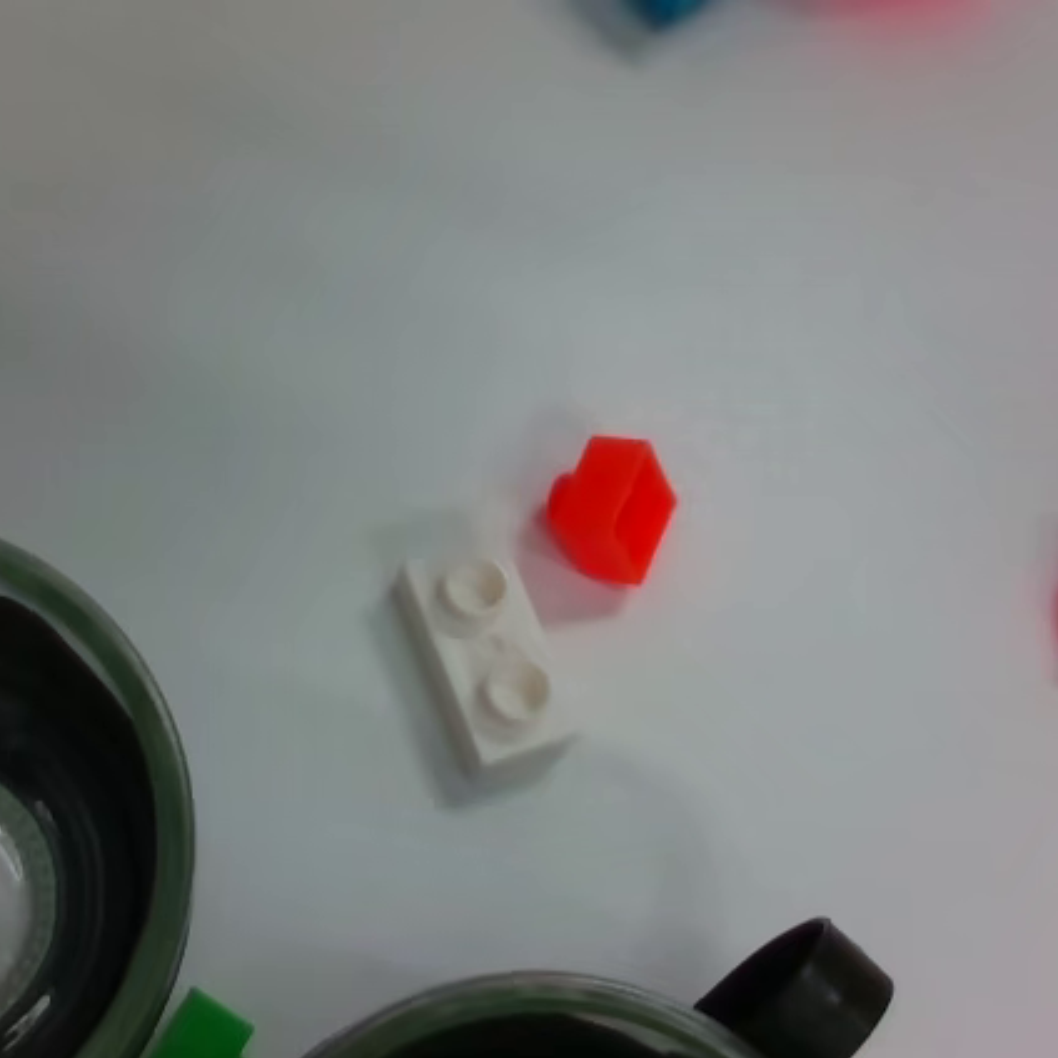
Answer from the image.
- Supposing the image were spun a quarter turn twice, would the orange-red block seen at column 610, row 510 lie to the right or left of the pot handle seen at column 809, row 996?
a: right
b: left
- a
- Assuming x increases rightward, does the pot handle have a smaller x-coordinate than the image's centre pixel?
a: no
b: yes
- a
